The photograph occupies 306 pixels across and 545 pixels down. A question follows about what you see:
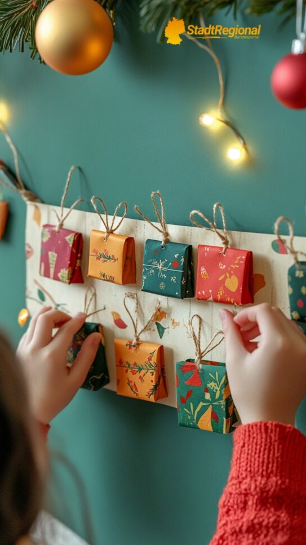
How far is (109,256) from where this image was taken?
76 centimetres

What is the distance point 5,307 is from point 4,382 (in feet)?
1.85

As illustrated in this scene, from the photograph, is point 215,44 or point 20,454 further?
point 215,44

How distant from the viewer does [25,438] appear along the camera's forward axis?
467 mm

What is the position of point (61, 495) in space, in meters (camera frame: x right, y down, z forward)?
(-0.14, 0.34, 0.92)

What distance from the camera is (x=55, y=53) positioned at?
586mm

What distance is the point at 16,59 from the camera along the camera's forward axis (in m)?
0.89

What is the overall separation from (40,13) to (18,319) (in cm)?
47

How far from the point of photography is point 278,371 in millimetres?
583

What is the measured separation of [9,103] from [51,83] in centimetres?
10

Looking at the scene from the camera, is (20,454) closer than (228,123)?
Yes

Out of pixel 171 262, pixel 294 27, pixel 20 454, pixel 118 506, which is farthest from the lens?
pixel 118 506

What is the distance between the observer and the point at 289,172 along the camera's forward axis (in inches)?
24.3

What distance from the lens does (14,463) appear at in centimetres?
46

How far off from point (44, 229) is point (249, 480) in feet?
1.49

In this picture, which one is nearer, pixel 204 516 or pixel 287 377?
pixel 287 377

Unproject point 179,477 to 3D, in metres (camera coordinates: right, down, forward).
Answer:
(0.03, 0.27, 0.79)

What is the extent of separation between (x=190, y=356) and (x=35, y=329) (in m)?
0.21

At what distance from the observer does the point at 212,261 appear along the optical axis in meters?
0.67

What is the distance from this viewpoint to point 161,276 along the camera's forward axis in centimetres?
71

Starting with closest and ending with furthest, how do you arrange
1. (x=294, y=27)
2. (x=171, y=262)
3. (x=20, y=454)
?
(x=20, y=454) < (x=294, y=27) < (x=171, y=262)

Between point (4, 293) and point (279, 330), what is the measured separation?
0.56 m

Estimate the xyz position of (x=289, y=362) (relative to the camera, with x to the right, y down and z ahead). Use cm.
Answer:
(13, 9, 58)
